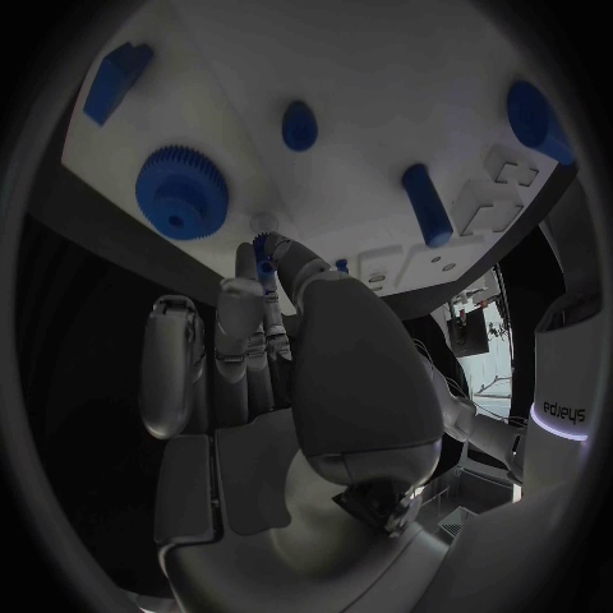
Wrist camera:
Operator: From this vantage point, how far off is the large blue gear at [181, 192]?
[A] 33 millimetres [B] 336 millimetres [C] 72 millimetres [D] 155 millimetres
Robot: C
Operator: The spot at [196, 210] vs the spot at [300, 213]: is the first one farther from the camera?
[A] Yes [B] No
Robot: B
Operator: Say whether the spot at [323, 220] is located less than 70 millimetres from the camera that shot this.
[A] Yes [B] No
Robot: B
